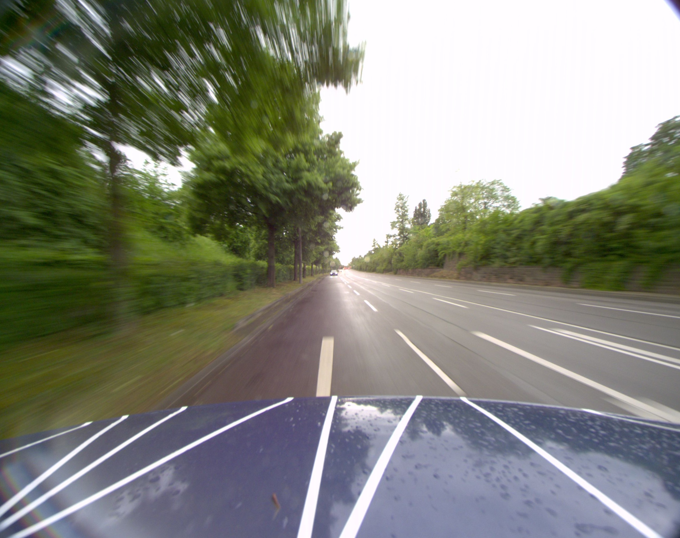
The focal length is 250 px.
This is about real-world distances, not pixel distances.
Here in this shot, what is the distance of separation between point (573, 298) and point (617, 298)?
54.2 inches

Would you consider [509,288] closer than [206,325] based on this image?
No

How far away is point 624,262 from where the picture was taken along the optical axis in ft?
38.4

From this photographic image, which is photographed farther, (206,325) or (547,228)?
(547,228)

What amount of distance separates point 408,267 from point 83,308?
40.9m

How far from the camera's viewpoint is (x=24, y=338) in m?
3.23

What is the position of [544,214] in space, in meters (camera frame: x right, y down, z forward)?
(13.20, -3.53, 16.55)

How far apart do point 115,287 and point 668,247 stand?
16.4 m

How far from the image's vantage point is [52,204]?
29.1 ft

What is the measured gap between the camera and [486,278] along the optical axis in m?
20.8

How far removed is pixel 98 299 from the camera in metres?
3.71

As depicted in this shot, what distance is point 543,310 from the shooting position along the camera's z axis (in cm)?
929

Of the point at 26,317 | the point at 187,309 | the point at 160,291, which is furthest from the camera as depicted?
the point at 187,309

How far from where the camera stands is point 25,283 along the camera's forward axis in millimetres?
2987

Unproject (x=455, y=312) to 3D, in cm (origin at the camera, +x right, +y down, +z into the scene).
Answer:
(417, 157, 921)

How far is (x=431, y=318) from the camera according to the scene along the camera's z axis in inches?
322

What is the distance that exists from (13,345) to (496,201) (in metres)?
48.4

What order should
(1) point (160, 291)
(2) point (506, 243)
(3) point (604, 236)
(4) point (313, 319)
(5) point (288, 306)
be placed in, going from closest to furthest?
(1) point (160, 291)
(4) point (313, 319)
(5) point (288, 306)
(3) point (604, 236)
(2) point (506, 243)

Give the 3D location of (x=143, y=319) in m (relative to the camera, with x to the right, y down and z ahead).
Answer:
(-4.27, 1.10, 5.35)

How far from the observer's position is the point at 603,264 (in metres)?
12.4

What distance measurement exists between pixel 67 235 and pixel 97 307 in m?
8.22

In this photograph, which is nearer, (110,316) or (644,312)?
(110,316)

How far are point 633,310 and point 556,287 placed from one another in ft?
21.6
